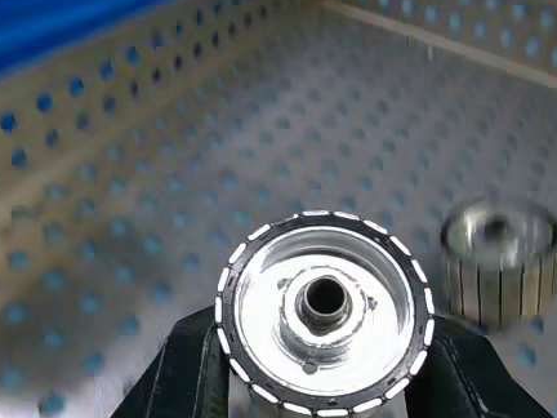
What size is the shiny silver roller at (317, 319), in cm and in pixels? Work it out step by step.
Physical size ≈ 3.6 cm
Edges: (225, 351), (427, 283)
Size in pixels = √((427 − 225)² + (351 − 283)²) = 213 px
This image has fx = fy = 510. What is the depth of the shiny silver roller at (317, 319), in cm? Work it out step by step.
Depth = focal length × physical size ÷ size in pixels = 510 × 3.6 ÷ 213 = 8.6 cm
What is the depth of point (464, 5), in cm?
29.1
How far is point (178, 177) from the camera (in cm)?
19.2
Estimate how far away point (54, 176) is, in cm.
18.4
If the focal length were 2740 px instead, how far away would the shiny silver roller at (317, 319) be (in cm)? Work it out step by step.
Depth = focal length × physical size ÷ size in pixels = 2740 × 3.6 ÷ 213 = 46.3 cm
